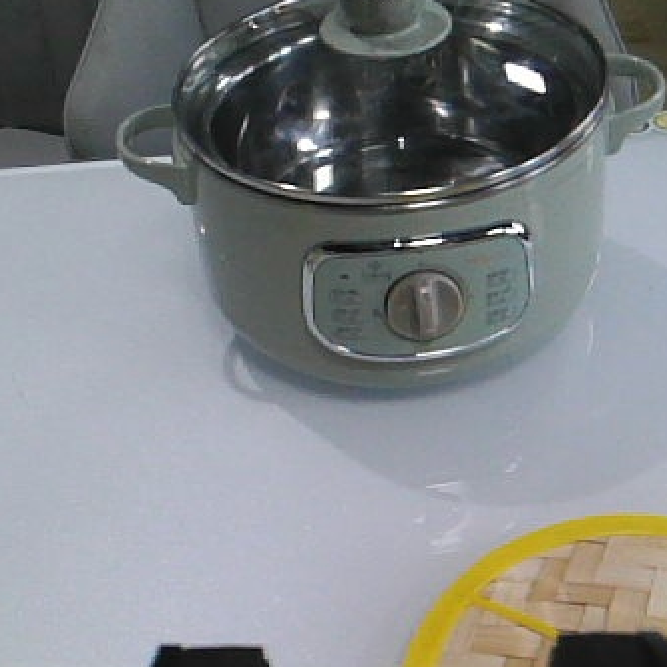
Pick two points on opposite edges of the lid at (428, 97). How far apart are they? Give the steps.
Real span ≈ 23.1 cm
Opposite edges: (176, 97), (604, 97)
Apparent span = 604 - 176 = 428 px
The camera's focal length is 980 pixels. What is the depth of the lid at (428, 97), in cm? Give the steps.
Distance = focal length × real span / apparent span = 980 × 23.1 / 428 = 52.9 cm
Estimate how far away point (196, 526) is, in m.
0.521
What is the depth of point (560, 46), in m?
0.558
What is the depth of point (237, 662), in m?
0.099
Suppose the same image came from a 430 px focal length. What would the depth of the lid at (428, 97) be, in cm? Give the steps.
Distance = focal length × real span / apparent span = 430 × 23.1 / 428 = 23.2 cm
